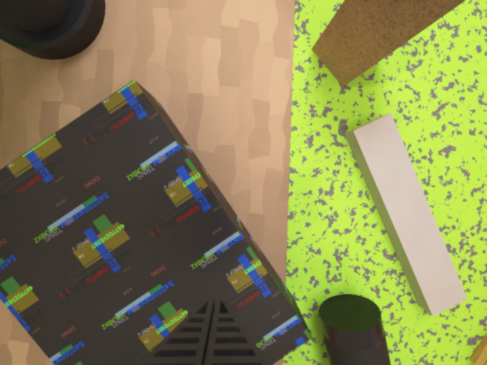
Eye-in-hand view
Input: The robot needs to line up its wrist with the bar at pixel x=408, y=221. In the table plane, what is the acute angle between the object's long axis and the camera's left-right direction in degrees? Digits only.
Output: 65
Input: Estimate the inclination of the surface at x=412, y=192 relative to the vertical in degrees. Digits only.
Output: 90
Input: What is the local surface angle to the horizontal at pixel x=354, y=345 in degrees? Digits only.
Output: 22
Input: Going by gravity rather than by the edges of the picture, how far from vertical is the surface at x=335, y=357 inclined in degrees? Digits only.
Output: 27
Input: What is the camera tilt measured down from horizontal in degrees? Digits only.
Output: 85
